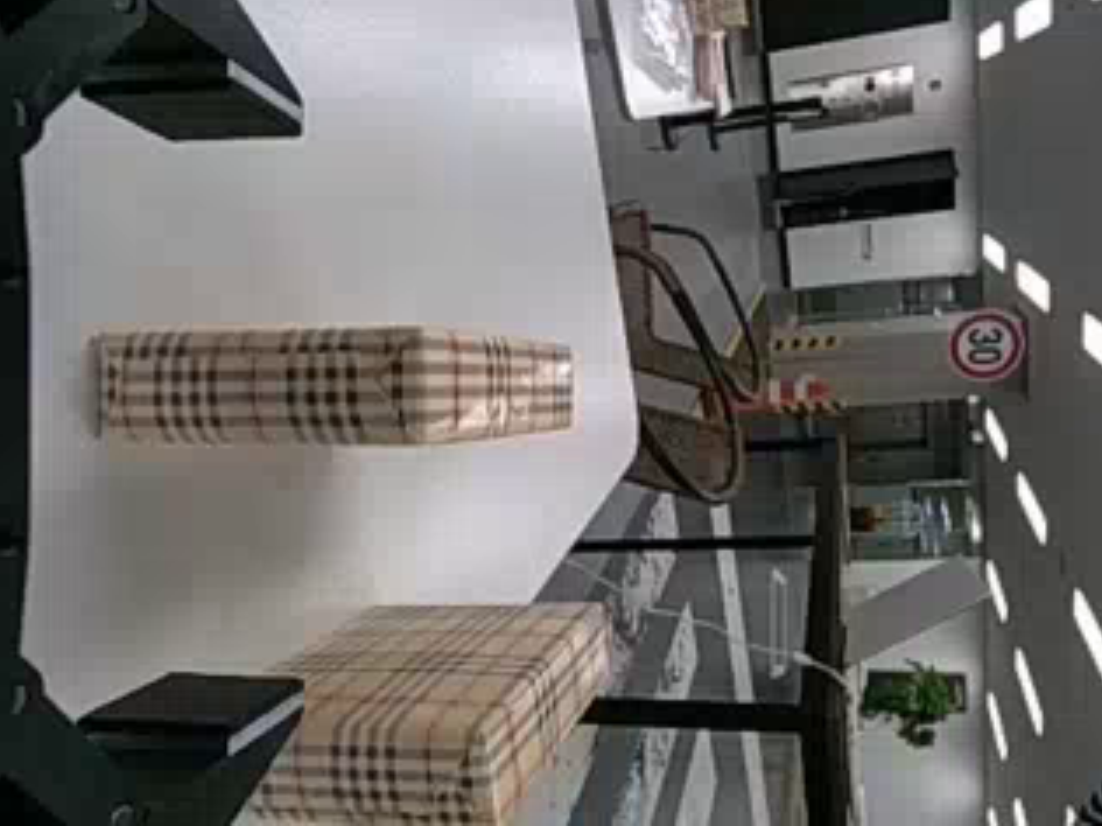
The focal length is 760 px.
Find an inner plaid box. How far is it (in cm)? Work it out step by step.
Location: (334, 390)
Endpoints: (328, 327), (328, 442)
Span in the image = 442 - 327 = 115 px
True span ≈ 3.2 cm
Distance from the camera = focal length × true span / span in the image = 760 × 3.2 / 115 = 21.1 cm
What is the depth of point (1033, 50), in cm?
664.1
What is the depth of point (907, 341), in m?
7.940
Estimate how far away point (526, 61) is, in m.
0.549
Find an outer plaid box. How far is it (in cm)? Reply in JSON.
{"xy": [453, 705], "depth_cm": 22.0}
